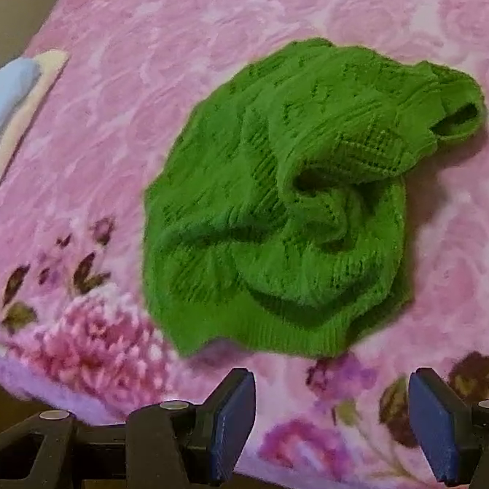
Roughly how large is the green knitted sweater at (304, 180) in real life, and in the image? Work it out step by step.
Actual size ≈ 30.6 cm
Edges: (237, 342), (360, 47)
Size in pixels = √((360 − 237)² + (342 − 47)²) = 320 px
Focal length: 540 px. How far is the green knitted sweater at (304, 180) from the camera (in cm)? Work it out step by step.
Distance = focal length × actual size ÷ size in pixels = 540 × 30.6 ÷ 320 = 51.6 cm
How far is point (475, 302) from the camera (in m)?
0.436
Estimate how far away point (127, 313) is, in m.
0.585
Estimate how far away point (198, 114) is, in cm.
64.6
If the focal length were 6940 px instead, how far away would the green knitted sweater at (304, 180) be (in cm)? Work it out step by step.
Distance = focal length × actual size ÷ size in pixels = 6940 × 30.6 ÷ 320 = 663.6 cm
